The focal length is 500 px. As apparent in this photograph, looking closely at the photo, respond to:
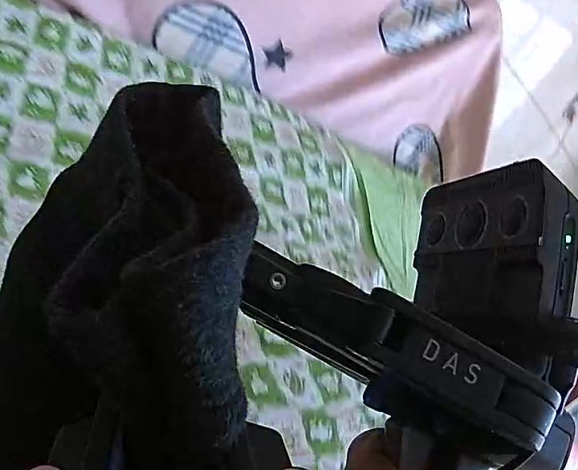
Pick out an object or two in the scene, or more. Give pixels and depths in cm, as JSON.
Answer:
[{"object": "pants", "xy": [146, 273], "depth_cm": 9.1}]

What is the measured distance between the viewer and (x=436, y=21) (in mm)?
778

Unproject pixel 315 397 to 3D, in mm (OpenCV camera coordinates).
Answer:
(25, 132, 395)

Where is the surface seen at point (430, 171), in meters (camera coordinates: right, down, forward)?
(0.289, -0.126, 0.967)

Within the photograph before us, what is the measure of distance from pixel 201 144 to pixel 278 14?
59.7 cm

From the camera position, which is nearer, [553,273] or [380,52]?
[553,273]

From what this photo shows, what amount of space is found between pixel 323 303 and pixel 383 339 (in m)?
0.02

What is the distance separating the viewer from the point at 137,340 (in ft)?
0.30

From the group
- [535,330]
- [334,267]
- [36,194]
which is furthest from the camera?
[334,267]

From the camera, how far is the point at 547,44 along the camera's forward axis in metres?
1.18

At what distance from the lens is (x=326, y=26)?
0.69 metres

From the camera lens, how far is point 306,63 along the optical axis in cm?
71.0

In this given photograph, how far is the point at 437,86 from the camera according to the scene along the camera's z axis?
853 millimetres

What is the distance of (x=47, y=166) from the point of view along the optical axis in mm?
385

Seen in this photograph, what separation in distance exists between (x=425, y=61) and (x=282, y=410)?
26.30 inches

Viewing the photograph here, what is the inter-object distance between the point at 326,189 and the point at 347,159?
0.305 ft

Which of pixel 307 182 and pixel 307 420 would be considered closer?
pixel 307 420

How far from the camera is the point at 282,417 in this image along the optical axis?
35.9cm
